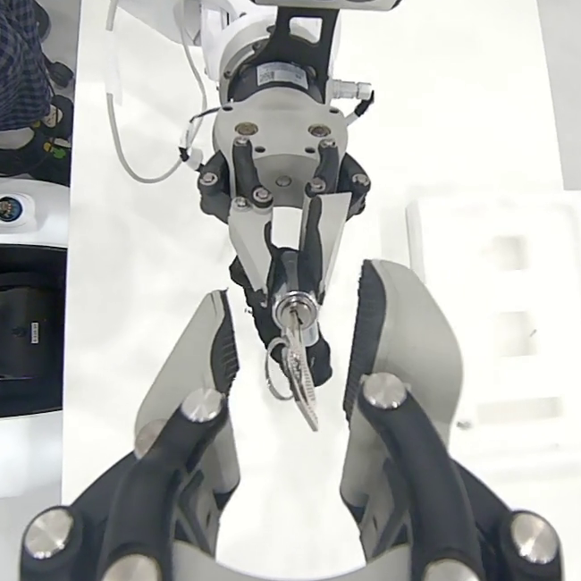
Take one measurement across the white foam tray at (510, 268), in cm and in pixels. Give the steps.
Actual size ≈ 29.9 cm
Edge pixels: (496, 197), (531, 466)
Apparent size = √((531 - 496)² + (466 - 197)²) = 271 px
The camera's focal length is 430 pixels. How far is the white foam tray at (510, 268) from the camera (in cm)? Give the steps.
Depth = focal length × actual size / apparent size = 430 × 29.9 / 271 = 47.4 cm
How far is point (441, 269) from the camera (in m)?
0.464
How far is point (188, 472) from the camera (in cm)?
7.6
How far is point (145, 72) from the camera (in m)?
0.519
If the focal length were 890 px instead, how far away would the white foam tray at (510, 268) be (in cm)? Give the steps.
Depth = focal length × actual size / apparent size = 890 × 29.9 / 271 = 98.2 cm
